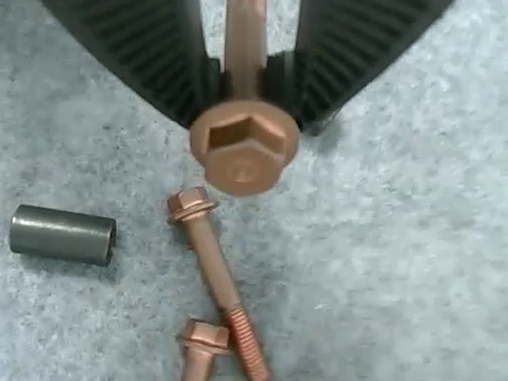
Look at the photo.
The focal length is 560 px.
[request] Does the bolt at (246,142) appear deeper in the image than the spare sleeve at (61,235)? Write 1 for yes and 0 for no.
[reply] 0
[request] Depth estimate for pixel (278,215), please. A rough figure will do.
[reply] about 198 millimetres
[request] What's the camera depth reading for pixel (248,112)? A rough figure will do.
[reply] about 114 millimetres
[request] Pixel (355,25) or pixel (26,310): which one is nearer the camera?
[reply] pixel (355,25)
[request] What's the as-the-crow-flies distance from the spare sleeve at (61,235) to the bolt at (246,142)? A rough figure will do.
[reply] about 91 millimetres
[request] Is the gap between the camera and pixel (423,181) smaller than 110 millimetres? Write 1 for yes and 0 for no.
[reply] 0
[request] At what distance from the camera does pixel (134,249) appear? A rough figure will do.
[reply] about 190 millimetres
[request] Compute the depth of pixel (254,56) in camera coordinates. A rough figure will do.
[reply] about 126 millimetres
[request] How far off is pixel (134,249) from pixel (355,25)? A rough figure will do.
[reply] about 122 millimetres
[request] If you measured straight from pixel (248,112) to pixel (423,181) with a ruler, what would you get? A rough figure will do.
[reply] about 113 millimetres
